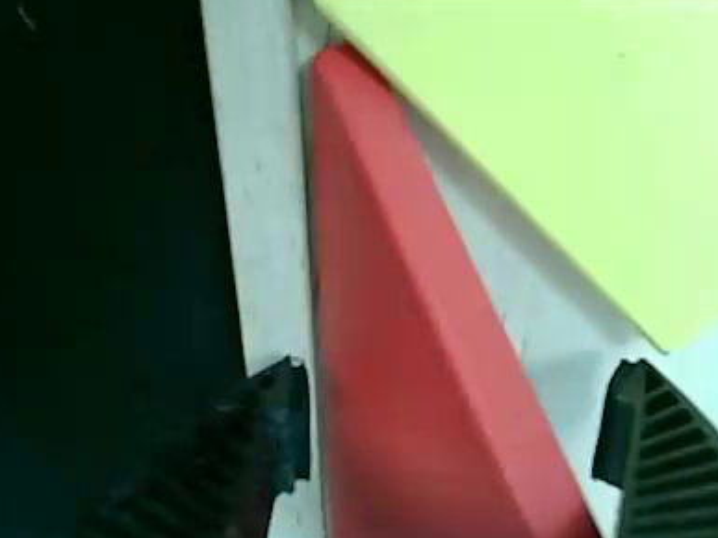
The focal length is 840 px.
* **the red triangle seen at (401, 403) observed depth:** 5 in
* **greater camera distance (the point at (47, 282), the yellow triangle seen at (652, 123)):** the point at (47, 282)
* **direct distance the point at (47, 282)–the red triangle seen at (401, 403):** 2 in
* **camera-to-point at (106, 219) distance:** 5 in
